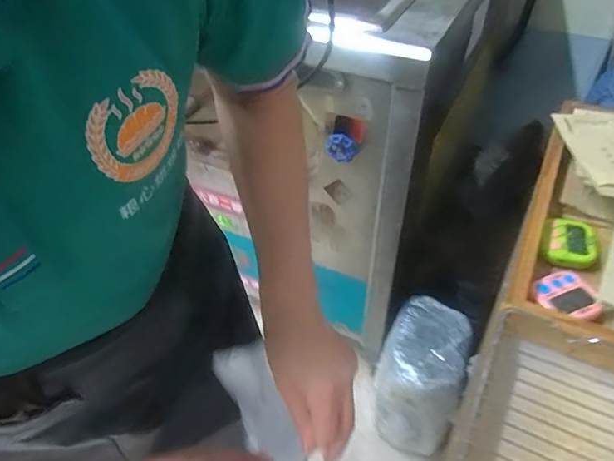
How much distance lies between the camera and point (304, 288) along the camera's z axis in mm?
436

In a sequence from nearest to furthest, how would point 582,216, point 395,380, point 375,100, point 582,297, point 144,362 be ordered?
point 144,362 → point 582,297 → point 582,216 → point 375,100 → point 395,380

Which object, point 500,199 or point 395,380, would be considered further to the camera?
point 500,199

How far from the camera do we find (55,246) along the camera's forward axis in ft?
0.77

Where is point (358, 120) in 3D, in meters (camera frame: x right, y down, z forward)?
(0.087, -0.188, 0.855)

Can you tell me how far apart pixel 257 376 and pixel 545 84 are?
1475 millimetres

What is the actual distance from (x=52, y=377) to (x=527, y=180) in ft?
5.18

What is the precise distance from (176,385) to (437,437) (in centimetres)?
78.3

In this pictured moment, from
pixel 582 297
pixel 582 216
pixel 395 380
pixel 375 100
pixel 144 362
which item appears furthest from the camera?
pixel 395 380

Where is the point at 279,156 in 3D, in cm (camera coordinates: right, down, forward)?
(-2.4, -6.5, 43.7)

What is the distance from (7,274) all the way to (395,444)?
1.17 meters

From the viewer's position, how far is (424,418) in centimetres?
112.7

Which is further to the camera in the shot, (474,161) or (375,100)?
(474,161)

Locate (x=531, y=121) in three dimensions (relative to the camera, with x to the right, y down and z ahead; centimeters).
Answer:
(73.3, -35.5, 166.3)

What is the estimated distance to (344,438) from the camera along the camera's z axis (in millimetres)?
414

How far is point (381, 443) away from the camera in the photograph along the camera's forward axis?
1.24 metres

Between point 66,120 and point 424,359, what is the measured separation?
94.9 cm

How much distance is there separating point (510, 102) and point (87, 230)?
5.639ft

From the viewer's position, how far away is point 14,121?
0.19 m

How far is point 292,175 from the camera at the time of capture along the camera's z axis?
0.44 m

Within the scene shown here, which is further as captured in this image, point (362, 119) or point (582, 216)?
point (362, 119)

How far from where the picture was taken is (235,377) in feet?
1.91

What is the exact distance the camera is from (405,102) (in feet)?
2.59
